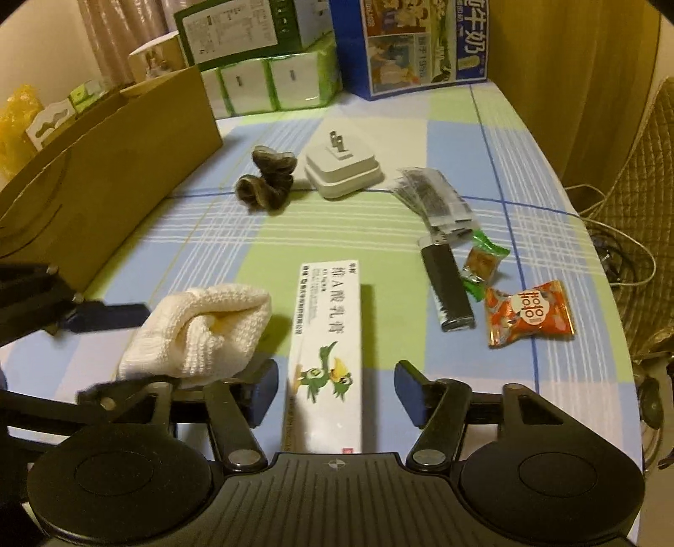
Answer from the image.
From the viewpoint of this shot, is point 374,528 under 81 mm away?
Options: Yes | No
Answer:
Yes
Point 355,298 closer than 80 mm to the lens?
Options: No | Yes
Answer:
No
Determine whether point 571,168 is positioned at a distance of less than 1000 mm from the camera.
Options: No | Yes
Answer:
Yes
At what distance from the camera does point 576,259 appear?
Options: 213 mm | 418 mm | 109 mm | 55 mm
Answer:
213 mm
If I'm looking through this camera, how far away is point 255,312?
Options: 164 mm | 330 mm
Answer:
164 mm
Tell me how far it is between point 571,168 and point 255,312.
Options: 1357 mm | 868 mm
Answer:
868 mm
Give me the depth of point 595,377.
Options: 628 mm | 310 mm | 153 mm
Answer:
153 mm
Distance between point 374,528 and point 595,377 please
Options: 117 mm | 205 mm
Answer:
205 mm
